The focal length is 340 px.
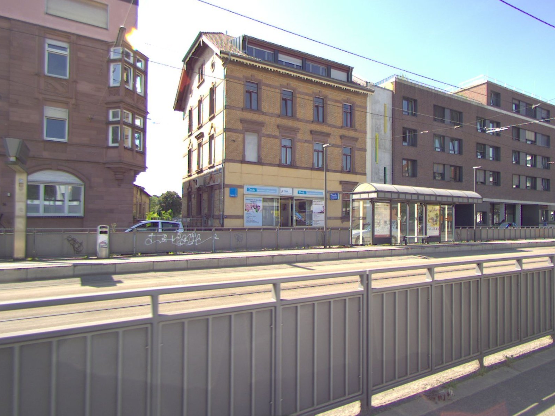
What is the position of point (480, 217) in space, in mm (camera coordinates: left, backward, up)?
(-23894, -39564, -1134)

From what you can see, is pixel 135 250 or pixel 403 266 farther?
pixel 135 250

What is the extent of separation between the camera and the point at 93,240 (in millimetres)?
11529

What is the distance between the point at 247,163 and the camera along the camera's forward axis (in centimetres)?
2486

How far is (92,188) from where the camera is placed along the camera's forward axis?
65.7ft

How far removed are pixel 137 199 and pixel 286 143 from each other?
38028 millimetres

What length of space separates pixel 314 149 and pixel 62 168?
17.8m

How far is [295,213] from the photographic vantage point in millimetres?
29691

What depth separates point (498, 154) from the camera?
135ft

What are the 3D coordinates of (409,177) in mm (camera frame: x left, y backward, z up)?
(-12961, -33141, 2863)

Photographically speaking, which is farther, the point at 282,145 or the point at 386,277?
the point at 282,145

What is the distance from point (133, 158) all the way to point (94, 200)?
127 inches

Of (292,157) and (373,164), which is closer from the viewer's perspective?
(292,157)

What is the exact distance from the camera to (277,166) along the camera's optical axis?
26084mm

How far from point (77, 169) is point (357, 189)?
1562 centimetres

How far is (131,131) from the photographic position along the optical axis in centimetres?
2111

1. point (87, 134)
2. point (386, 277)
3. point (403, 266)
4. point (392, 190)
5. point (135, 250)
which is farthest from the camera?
point (87, 134)

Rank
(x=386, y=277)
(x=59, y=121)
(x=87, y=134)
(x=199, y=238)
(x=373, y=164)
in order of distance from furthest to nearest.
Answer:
(x=373, y=164) → (x=59, y=121) → (x=87, y=134) → (x=199, y=238) → (x=386, y=277)

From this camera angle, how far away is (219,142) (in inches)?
975

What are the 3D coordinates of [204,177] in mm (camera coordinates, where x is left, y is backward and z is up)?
(5814, -27615, 2343)

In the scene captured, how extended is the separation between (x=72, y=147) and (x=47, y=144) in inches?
44.7

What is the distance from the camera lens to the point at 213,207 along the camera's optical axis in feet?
84.4

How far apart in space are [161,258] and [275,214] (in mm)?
16164
